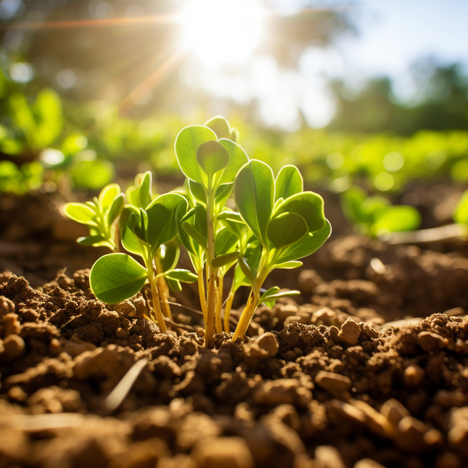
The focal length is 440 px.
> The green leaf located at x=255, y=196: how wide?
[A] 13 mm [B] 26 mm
[A]
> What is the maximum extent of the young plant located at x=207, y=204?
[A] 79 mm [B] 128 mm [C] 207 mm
[A]
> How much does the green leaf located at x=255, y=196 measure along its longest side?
30 mm.
